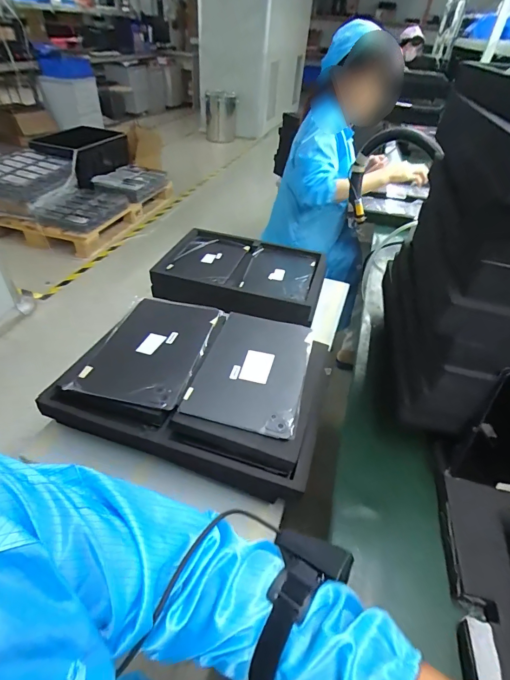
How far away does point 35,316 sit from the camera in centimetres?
164.9

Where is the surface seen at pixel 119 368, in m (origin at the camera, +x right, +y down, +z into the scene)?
(-0.219, 0.046, 0.591)

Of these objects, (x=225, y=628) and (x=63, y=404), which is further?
(x=63, y=404)

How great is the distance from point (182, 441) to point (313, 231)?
94.3 cm

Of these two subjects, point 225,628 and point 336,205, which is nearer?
point 225,628

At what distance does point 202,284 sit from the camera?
0.920m

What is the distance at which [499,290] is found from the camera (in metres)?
0.359

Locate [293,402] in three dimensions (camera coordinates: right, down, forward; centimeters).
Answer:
(5.9, 9.6, 55.6)

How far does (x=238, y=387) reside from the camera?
1.886 ft

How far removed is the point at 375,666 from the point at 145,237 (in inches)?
84.75

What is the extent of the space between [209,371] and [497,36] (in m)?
2.065

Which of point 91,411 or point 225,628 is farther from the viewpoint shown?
point 91,411

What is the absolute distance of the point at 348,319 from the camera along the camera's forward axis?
4.620 ft

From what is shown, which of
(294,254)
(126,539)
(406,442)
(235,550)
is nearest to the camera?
(126,539)

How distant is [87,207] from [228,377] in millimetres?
1847

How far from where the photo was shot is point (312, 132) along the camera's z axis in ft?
3.453

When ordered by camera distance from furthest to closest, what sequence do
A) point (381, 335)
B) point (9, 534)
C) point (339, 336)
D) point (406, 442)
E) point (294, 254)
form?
1. point (339, 336)
2. point (294, 254)
3. point (381, 335)
4. point (406, 442)
5. point (9, 534)

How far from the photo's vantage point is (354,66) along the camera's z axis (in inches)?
45.94

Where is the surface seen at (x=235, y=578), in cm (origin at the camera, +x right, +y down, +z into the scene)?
(-1.7, 20.6, 31.6)

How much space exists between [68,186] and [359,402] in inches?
83.11

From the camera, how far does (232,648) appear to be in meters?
0.299

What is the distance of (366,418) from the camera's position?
0.559m

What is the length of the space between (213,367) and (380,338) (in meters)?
0.305
